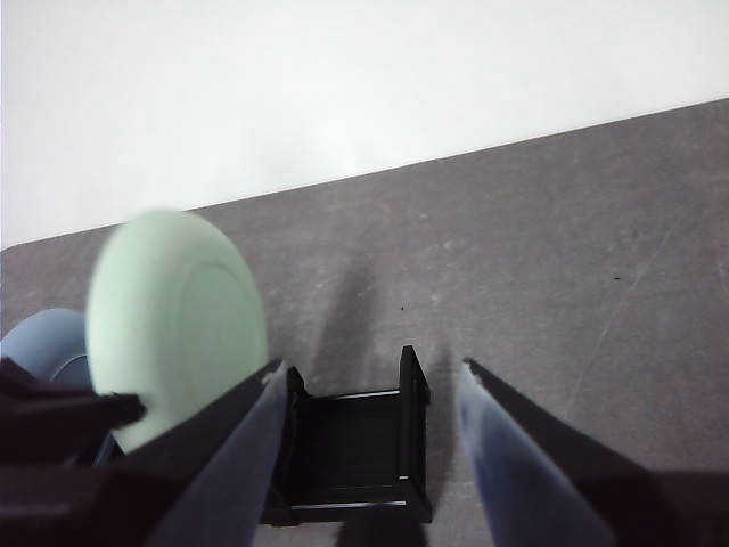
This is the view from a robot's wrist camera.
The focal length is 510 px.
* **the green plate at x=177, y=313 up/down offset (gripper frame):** Down 6.8 centimeters.
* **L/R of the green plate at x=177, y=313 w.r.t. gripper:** Left.
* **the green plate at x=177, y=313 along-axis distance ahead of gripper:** 17.4 centimeters.
